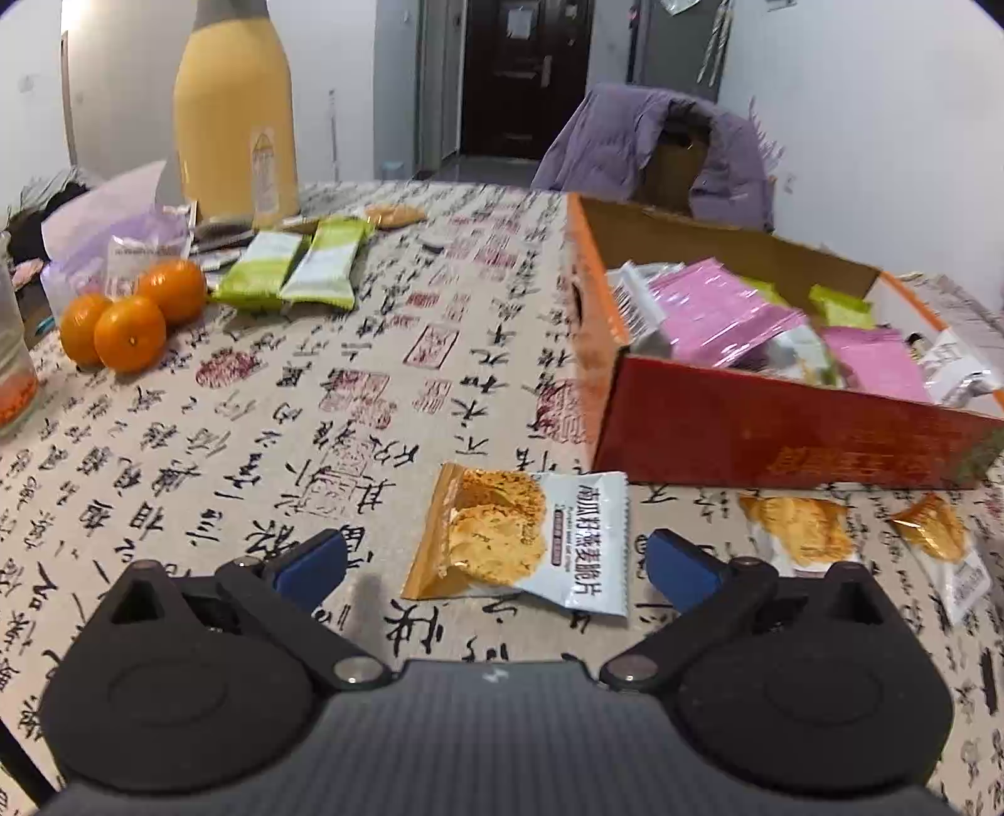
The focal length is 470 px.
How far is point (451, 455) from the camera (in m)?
0.217
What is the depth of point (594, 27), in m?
3.172
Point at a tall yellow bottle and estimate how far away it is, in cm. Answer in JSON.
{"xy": [231, 86], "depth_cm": 32.1}
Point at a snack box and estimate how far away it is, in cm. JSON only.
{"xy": [660, 420], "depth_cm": 18.0}
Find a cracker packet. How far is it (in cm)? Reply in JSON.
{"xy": [549, 536], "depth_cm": 17.1}
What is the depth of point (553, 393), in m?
0.256
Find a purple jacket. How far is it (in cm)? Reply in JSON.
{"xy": [601, 154], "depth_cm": 97.9}
